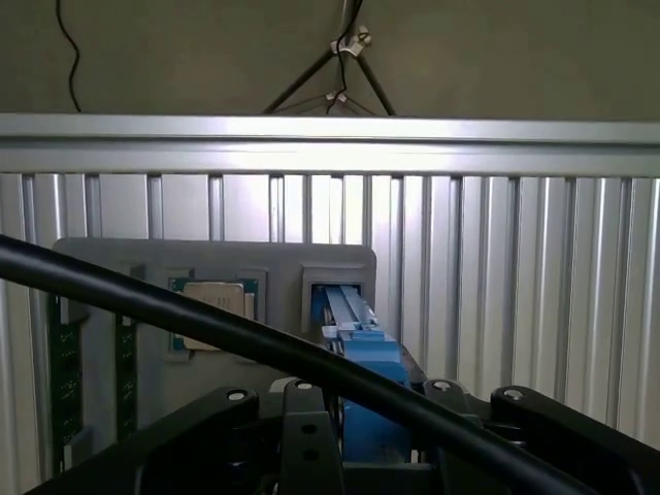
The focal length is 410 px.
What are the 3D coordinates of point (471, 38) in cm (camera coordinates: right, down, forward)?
(39.0, -58.6, 110.4)

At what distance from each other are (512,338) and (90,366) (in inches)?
11.15

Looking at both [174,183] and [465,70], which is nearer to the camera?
[174,183]

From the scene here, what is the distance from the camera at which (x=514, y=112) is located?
1114 millimetres

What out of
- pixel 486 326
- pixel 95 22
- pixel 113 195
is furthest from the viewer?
pixel 95 22

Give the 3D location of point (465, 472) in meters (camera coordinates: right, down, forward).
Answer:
(0.026, 0.042, 0.077)

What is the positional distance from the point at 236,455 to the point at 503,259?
0.232 m

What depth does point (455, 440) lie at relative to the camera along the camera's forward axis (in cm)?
8.2

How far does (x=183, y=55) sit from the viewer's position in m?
1.051

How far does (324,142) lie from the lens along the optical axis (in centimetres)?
26.7

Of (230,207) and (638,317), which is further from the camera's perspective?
(638,317)

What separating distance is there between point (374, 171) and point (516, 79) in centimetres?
106.3

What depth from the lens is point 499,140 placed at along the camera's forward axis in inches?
10.74

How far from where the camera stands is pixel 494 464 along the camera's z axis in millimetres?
78

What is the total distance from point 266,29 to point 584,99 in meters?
0.898

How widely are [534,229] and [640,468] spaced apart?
0.734ft

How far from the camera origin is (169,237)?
26.2 centimetres

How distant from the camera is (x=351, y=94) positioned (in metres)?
0.988

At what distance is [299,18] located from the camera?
3.498 ft

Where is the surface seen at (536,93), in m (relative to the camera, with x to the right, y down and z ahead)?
(0.576, -0.441, 1.118)

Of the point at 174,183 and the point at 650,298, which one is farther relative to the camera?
the point at 650,298

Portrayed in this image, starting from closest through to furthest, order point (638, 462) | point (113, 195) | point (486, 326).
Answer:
point (638, 462), point (113, 195), point (486, 326)

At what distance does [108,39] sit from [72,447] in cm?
111.9
